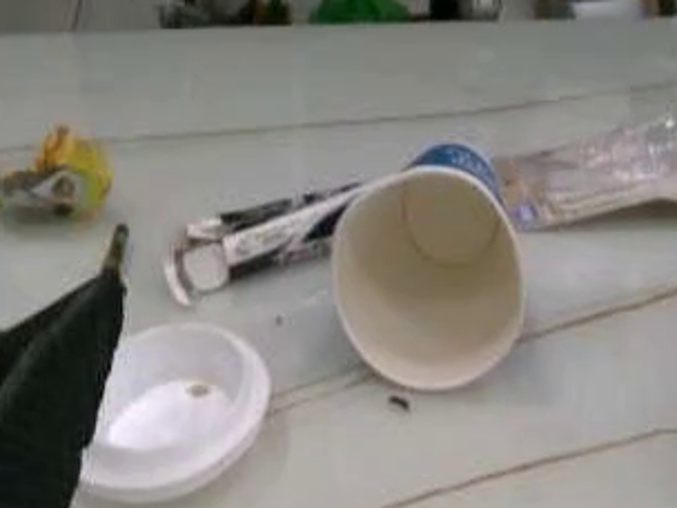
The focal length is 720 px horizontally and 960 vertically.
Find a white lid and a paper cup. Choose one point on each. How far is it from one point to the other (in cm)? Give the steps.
White lid: pixel (188, 388), depth ≈ 34.7 cm
Paper cup: pixel (430, 299), depth ≈ 35.5 cm
Offset in the image plane ≈ 12.3 cm
Depth offset = 35.5 - 34.7 = 0.8 cm
Distance = √(offset in the image plane² + depth offset²) = √(12.3² + 0.8²) = 12.3 cm
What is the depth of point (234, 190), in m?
0.534
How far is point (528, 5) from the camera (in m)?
2.518
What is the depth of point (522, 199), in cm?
49.1
